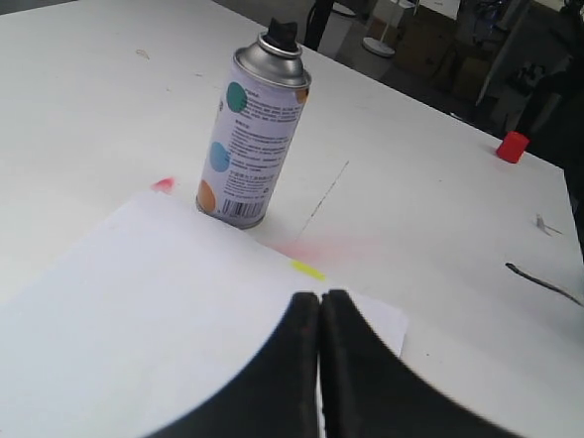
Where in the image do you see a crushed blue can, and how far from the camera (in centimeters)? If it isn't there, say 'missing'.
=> missing
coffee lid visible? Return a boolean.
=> false
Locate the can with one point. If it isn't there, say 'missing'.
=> (250, 139)
